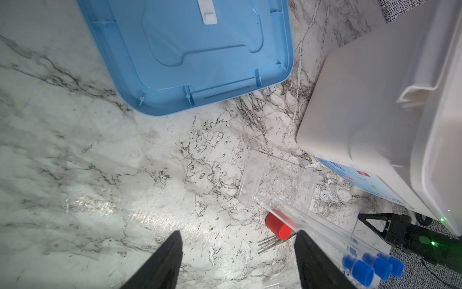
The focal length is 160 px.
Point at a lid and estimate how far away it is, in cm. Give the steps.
Location: (180, 61)
Opposite edges: (102, 57), (293, 57)
Apparent span = 293 - 102 = 191 px
Actual span: about 24.5 cm
Distance from the camera = focal length * actual span / apparent span = 160 * 24.5 / 191 = 20.5 cm
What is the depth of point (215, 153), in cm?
23.1
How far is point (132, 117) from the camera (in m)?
0.179
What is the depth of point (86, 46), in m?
0.155
